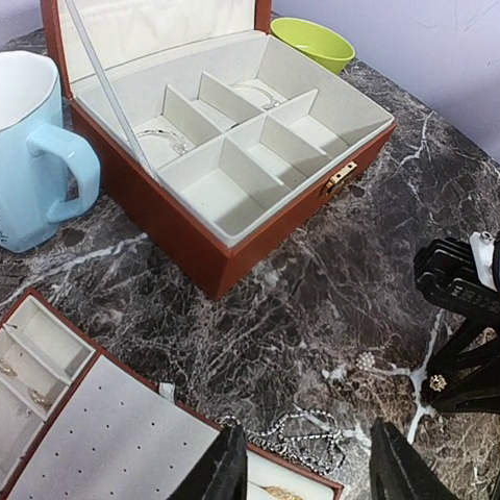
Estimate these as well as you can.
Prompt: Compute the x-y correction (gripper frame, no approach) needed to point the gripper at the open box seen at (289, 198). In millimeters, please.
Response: About 10 millimetres left and 29 millimetres up.

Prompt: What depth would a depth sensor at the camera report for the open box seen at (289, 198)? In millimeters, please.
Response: Maybe 214 millimetres.

